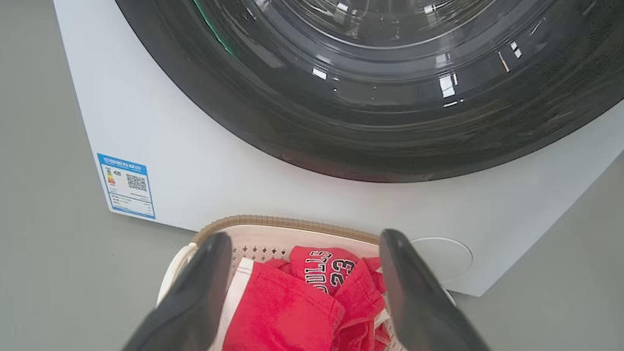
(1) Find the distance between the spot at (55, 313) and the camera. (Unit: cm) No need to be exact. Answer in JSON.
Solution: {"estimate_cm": 40}
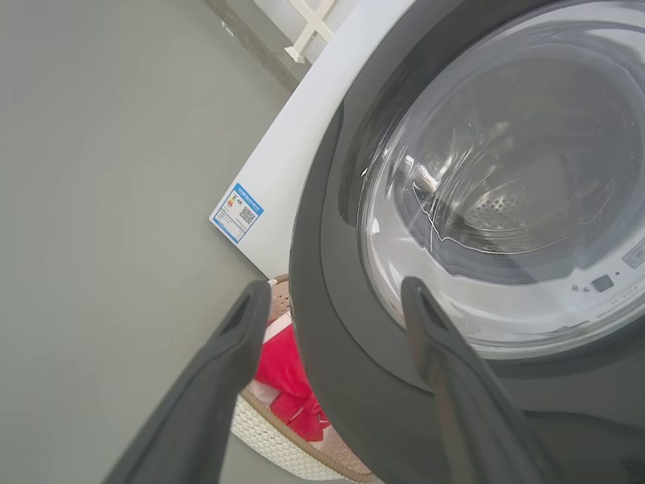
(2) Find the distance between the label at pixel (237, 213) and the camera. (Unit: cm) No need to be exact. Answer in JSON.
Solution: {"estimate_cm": 59}
